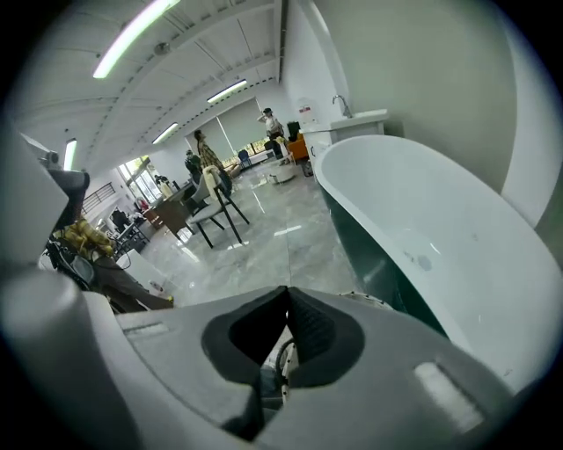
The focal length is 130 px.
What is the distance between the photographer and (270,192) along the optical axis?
2.349 m

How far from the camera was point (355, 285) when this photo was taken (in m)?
0.717

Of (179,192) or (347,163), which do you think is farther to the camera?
(179,192)

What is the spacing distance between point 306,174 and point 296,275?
1916mm

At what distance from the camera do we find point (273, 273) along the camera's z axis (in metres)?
1.012

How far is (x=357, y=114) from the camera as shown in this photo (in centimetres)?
101.3

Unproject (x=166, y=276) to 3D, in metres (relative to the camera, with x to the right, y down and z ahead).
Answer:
(-1.711, 0.799, 1.471)

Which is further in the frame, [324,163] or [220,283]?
[220,283]

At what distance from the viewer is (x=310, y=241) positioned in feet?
3.753

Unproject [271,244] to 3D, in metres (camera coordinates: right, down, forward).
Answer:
(-0.132, 0.229, 1.278)

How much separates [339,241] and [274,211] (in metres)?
0.987

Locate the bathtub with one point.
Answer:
[422, 228]

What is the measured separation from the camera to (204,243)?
1.773 m

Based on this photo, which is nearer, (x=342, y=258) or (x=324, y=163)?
(x=324, y=163)

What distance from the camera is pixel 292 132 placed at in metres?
4.071

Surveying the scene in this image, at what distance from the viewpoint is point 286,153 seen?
2262mm

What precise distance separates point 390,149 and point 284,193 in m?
1.603

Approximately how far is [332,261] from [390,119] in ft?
4.224
